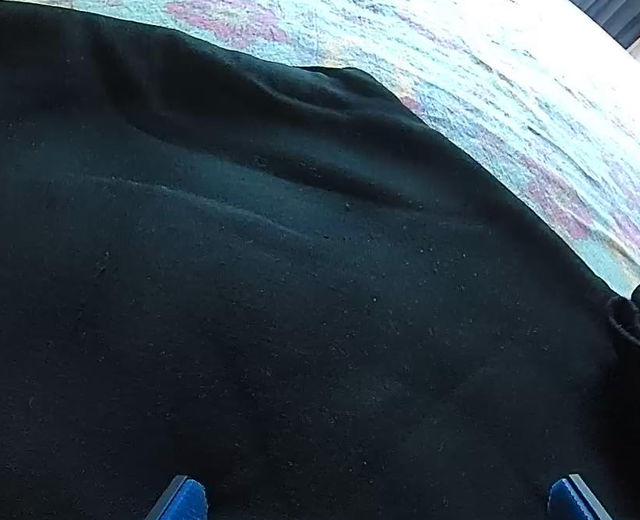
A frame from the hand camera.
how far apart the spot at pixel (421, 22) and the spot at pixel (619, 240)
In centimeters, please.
25.9cm.
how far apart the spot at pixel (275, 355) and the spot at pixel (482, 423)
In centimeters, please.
7.9cm.
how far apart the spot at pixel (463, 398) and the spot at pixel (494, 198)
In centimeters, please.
11.0cm.
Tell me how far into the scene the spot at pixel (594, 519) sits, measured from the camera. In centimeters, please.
7.1cm.
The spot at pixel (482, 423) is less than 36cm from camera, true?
Yep.
